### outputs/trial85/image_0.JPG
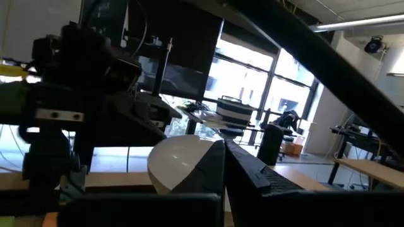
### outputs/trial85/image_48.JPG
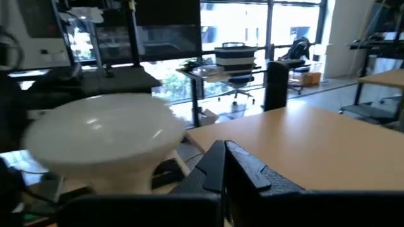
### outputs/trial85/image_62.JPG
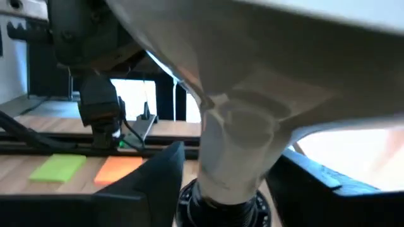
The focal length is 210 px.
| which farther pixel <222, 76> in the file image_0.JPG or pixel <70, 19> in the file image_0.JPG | Pixel <222, 76> in the file image_0.JPG |
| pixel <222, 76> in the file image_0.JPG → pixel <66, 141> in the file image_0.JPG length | 11.2 ft |
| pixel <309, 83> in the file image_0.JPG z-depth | 14.9 ft |
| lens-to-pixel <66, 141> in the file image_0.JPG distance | 1.5 ft |
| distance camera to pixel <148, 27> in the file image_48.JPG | 9.8 ft |
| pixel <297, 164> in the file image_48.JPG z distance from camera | 2.0 ft |
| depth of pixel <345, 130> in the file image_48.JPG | 2.6 ft |
